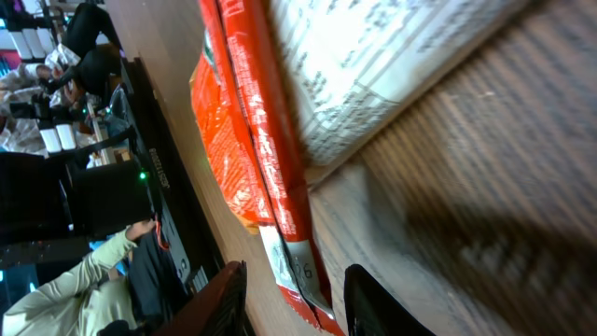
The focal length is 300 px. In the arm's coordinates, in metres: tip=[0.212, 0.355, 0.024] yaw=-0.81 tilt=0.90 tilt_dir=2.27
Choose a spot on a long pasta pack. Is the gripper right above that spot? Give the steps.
Long pasta pack: pixel (237, 93)
Spot straight below the gripper: (295, 278)
Error right in the picture ≈ -0.023 m
Error up in the picture ≈ 0.055 m
Picture right, in the arm's axes = (cos(yaw), sin(yaw)) = (cos(-0.81), sin(-0.81)) = (0.689, -0.724)
Picture up, in the arm's axes = (-sin(yaw), cos(yaw)) = (0.724, 0.689)
Move = error right × picture right + error up × picture up = -0.023 × (0.689, -0.724) + 0.055 × (0.724, 0.689) = (0.024, 0.055) m
Goal = tip + move = (0.212, 0.355) + (0.024, 0.055) = (0.236, 0.410) m
Length of the move = √(0.024² + 0.055²) = 0.060 m
Lined up (within 0.02 m)? 0.060 ≥ 0.02, so no
